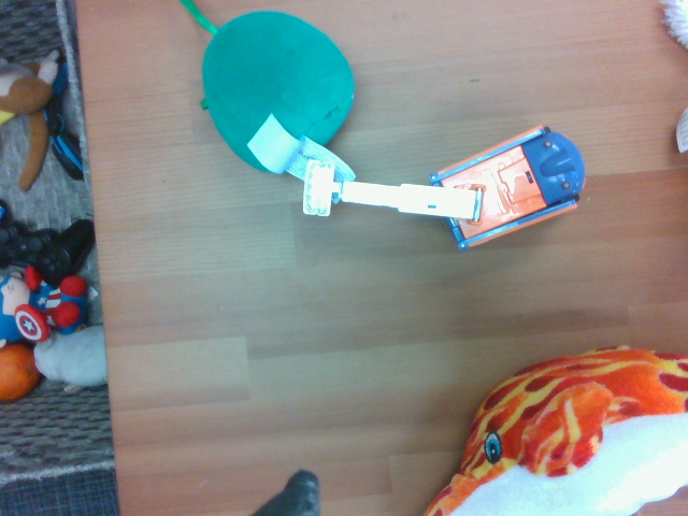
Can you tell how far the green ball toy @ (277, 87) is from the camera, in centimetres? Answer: 41.4 centimeters from the camera.
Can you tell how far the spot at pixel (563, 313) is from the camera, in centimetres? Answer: 42.8 centimeters from the camera.
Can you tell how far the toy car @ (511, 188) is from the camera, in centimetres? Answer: 39.7 centimeters from the camera.
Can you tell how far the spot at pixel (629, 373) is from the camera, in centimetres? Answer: 32.5 centimeters from the camera.
